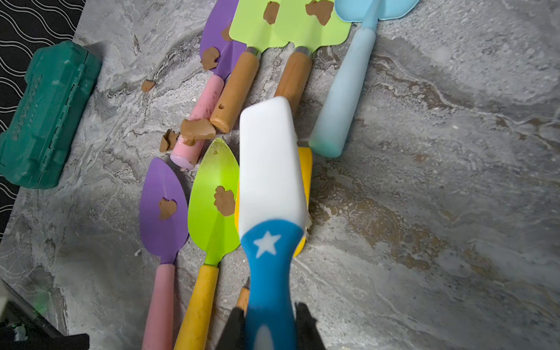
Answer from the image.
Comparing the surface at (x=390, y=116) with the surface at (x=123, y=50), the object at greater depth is the surface at (x=123, y=50).
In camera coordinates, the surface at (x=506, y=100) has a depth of 16.5 centimeters.
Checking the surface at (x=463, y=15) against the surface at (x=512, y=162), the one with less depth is the surface at (x=512, y=162).
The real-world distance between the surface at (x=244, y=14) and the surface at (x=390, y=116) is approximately 19.8 centimeters.
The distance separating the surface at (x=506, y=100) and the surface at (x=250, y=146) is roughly 16.4 centimeters.
